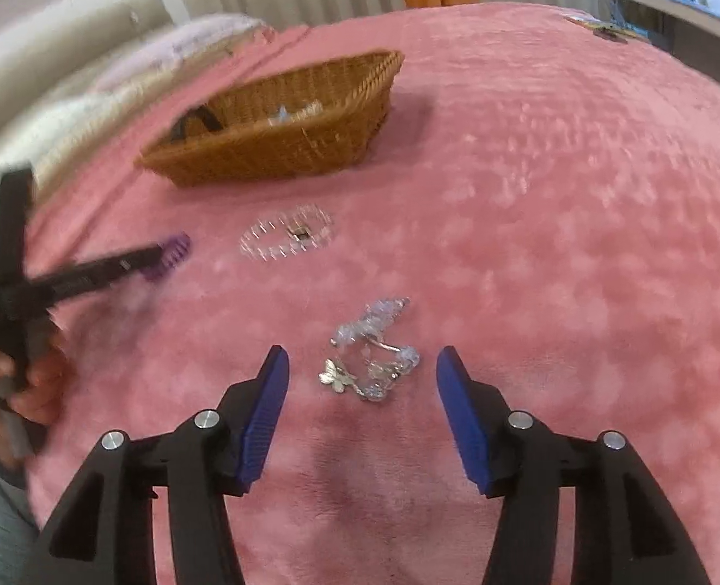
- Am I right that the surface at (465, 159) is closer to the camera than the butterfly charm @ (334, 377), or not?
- No
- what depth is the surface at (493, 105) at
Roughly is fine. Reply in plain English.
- It's 27 cm away.
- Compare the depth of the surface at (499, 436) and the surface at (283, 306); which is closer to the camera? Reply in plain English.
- That would be the surface at (499, 436).
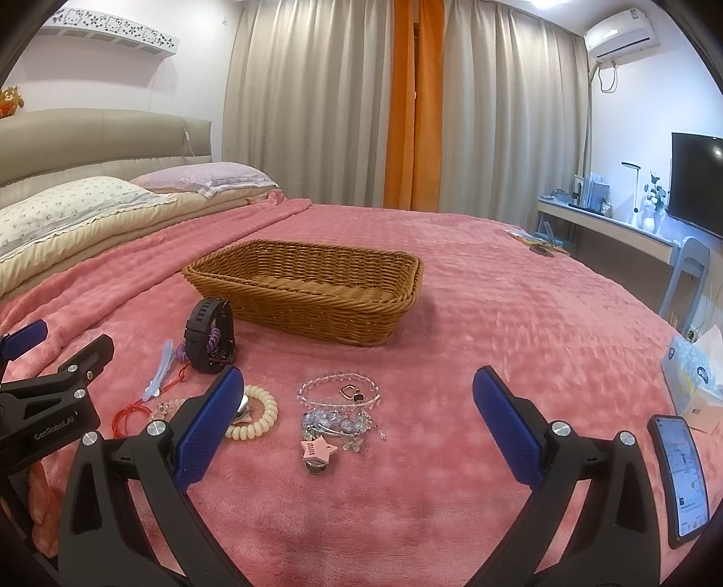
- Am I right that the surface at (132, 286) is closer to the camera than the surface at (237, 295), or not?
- No
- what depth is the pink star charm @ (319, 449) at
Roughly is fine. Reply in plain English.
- It's 16 cm away.
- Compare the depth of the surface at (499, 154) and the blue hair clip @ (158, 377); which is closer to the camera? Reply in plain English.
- That would be the blue hair clip @ (158, 377).
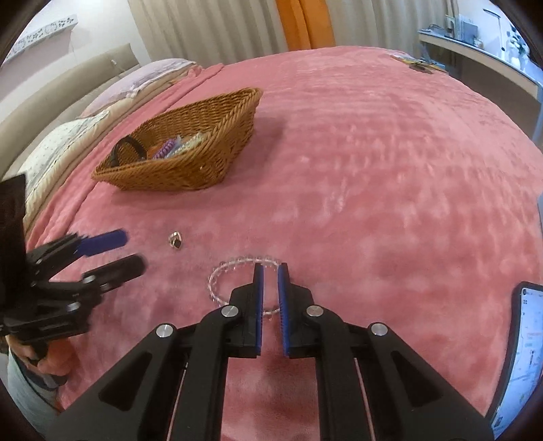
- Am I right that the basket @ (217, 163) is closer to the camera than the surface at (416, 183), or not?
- No
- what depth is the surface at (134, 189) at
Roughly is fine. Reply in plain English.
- It's 28 cm away.
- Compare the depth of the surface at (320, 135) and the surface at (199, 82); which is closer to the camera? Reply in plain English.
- That would be the surface at (320, 135).
